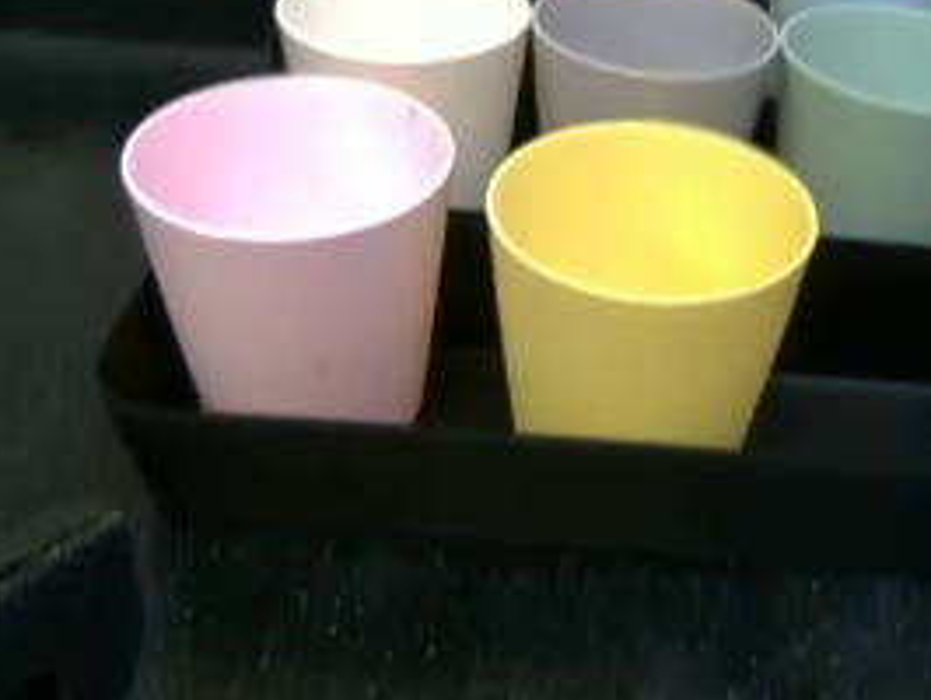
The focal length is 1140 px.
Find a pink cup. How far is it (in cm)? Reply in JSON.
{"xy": [299, 246], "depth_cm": 24.1}
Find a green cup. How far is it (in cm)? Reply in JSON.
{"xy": [904, 117], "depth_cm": 30.6}
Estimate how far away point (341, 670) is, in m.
0.255
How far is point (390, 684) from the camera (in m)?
0.252
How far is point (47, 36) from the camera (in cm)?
48.3
